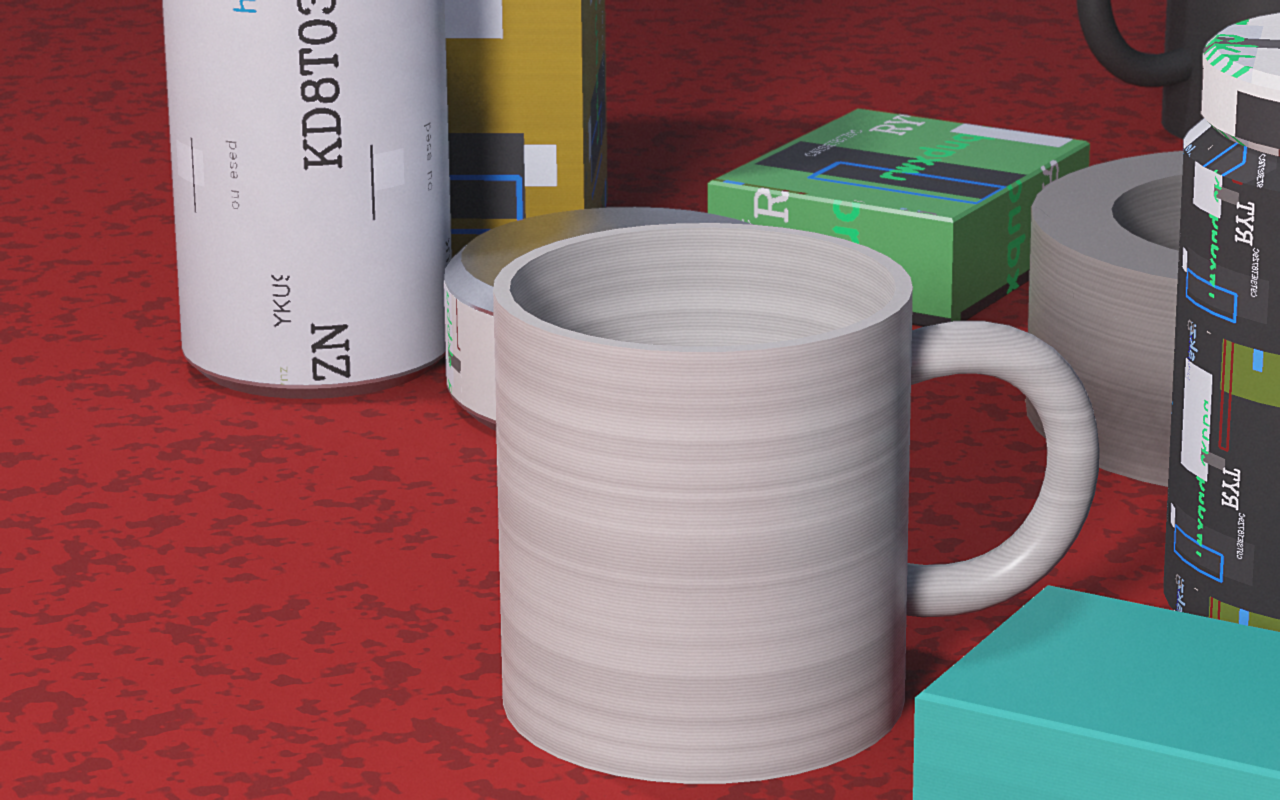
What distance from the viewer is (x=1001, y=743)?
1.920 ft

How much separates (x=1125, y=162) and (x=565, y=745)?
267 millimetres

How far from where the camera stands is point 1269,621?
0.67m

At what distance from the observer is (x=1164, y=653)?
606 mm

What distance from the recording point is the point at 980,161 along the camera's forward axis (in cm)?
90.9

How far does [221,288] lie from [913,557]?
0.620 feet

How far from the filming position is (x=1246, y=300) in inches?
25.61

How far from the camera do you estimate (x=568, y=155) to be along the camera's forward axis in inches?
34.63

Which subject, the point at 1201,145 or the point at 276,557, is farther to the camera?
the point at 276,557

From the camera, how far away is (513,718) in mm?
655

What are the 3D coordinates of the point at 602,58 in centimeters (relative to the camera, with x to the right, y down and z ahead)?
(-1.0, -9.3, 95.3)

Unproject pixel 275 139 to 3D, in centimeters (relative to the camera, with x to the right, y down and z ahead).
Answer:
(-8.4, -6.0, 80.3)

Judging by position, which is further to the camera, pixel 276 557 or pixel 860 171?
pixel 860 171

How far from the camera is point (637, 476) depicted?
2.016 ft

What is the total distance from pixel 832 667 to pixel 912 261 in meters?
0.25

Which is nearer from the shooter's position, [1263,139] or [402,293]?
[1263,139]

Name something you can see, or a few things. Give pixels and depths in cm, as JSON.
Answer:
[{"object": "mug", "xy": [735, 495], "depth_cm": 61.4}]

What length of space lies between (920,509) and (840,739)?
0.13 meters
